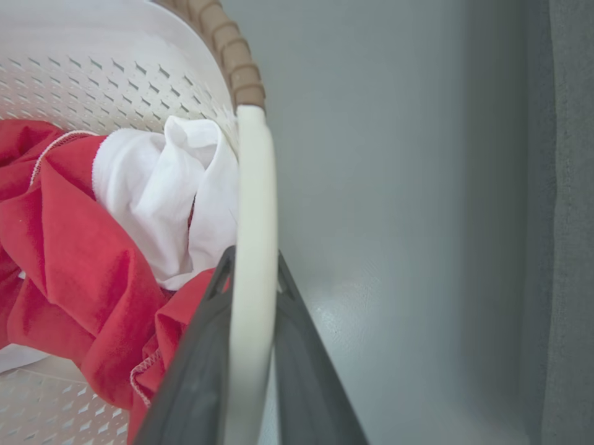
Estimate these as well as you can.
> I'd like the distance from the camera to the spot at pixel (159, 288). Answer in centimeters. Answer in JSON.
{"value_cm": 16.6}
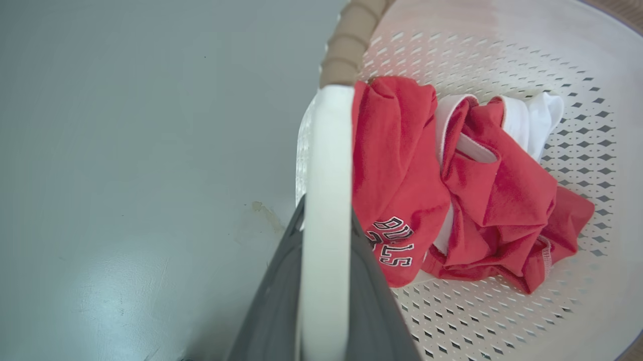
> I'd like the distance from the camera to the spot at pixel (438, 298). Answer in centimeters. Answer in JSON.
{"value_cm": 21.7}
